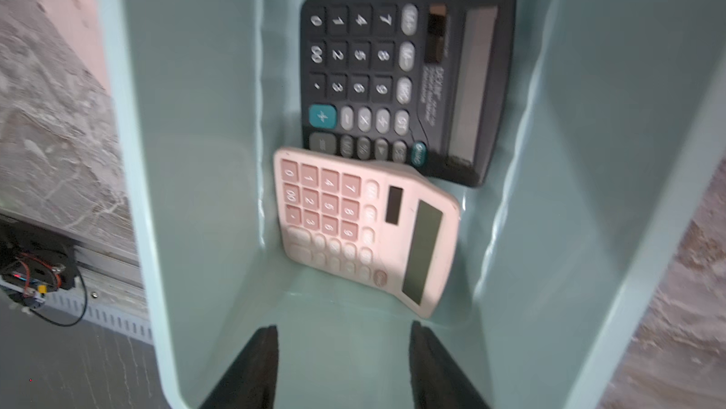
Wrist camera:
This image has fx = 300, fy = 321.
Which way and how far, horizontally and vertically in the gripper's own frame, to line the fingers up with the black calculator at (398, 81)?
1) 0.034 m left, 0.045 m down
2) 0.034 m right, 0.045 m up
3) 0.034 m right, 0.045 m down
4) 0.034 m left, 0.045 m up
2
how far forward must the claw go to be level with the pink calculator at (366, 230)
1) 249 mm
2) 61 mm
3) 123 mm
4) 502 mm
3
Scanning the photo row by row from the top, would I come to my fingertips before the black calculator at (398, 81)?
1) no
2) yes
1
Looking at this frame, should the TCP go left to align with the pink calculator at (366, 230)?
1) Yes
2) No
2
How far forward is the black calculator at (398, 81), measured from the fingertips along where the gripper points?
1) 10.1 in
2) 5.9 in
2
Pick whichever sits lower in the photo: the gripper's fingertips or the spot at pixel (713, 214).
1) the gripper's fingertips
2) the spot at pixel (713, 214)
1
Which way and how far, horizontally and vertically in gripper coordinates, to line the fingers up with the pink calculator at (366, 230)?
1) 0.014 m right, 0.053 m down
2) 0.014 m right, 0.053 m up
1
